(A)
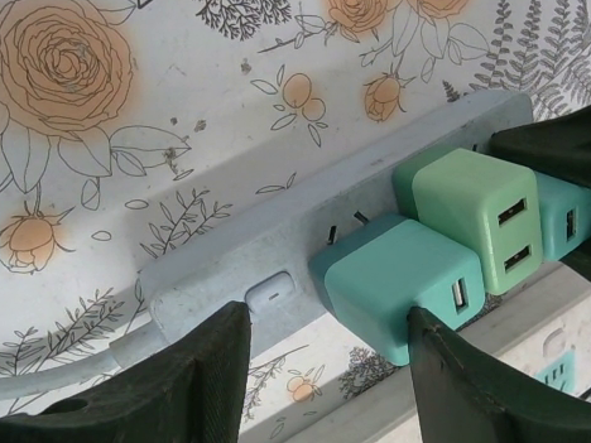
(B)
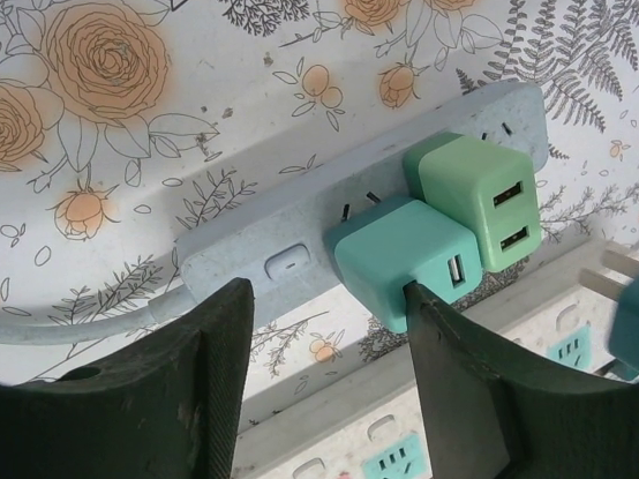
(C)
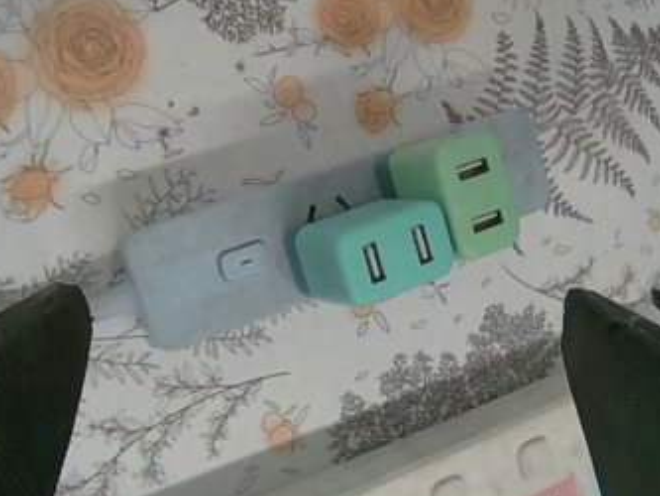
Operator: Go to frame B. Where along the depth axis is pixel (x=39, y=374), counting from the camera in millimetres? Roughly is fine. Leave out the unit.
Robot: 185
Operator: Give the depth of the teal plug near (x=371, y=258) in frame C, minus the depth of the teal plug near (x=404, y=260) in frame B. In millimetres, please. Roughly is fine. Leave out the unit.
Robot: 99
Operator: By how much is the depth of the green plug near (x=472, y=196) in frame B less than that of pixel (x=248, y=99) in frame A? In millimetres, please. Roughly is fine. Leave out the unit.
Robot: 34
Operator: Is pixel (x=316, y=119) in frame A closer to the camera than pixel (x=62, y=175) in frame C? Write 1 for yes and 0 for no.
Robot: 1
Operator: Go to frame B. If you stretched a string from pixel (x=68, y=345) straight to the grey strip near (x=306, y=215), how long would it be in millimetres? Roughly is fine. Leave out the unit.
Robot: 112
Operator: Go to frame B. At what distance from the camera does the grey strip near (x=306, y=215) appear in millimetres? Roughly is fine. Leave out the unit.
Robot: 174
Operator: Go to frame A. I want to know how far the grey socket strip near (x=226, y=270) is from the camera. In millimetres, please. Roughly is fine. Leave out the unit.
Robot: 164
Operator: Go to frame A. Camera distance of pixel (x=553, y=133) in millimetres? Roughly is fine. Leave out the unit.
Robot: 179
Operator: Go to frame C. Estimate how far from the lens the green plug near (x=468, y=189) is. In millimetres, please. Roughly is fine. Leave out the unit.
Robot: 256
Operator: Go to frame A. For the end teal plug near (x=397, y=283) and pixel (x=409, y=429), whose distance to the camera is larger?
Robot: pixel (x=409, y=429)
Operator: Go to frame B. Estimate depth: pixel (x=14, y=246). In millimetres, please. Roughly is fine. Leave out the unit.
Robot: 165
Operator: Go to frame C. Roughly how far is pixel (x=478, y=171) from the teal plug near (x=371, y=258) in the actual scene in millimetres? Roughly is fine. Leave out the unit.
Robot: 48
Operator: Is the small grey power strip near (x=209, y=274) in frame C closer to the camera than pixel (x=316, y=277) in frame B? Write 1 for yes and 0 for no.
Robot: 0
